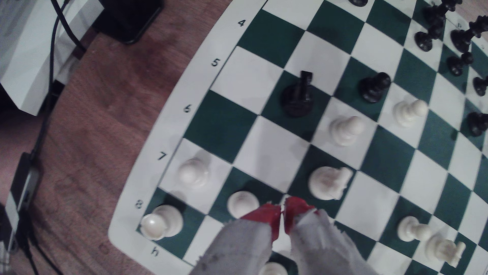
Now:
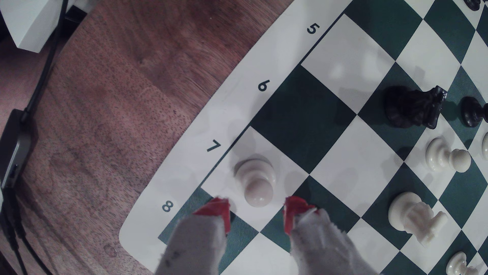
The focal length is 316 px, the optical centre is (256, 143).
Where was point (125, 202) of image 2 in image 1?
[110, 207]
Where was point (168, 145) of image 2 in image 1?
[132, 160]
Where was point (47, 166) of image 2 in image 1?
[52, 192]
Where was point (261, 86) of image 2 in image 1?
[185, 109]
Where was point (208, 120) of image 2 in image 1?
[155, 138]
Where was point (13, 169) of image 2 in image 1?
[27, 194]
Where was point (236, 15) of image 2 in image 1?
[164, 65]
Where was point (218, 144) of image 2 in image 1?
[164, 154]
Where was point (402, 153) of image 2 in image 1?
[307, 137]
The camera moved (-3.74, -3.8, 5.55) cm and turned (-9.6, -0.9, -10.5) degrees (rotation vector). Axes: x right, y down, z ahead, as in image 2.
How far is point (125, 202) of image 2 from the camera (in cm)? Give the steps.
In image 1: (110, 207)
Lens distortion: too large to triangulate
Depth by eye ~ 14.8 cm
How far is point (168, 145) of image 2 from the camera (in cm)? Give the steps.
In image 1: (132, 160)
Lens distortion: too large to triangulate
Depth by eye ~ 14.6 cm
